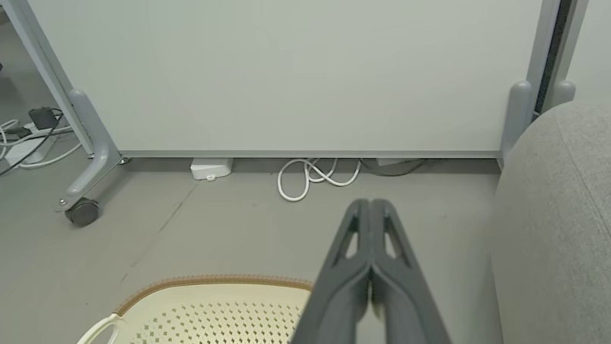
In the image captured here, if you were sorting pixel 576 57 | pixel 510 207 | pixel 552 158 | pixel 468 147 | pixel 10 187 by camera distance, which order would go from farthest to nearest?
1. pixel 10 187
2. pixel 468 147
3. pixel 576 57
4. pixel 510 207
5. pixel 552 158

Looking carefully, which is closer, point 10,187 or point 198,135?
point 198,135

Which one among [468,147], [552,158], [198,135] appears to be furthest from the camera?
[198,135]

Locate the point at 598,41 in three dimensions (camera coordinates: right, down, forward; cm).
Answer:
(50.6, -23.2, 56.4)

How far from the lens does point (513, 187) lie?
410mm

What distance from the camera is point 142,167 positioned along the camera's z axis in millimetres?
1056

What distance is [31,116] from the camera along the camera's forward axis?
129.1cm

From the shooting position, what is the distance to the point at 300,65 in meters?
0.736

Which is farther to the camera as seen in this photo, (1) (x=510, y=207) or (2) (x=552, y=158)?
(1) (x=510, y=207)

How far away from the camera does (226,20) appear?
0.721m

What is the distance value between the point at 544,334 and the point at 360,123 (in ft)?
1.883

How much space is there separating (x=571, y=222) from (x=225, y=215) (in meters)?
0.696

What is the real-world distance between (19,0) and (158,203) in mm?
469

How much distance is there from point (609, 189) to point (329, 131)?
59.4cm

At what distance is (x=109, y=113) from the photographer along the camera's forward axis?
0.923 m

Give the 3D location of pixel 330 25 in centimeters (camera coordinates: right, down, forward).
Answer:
(4.6, -26.4, 67.7)

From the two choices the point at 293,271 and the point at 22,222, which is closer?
the point at 293,271

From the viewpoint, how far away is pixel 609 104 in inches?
13.94

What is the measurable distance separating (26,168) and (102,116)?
0.404 m

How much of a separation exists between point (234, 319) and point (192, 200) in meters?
0.423

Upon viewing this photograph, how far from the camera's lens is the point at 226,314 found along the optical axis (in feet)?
1.761

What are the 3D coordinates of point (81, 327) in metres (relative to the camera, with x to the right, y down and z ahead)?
(-0.376, 0.265, 0.674)

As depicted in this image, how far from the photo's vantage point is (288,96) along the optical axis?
2.574 ft
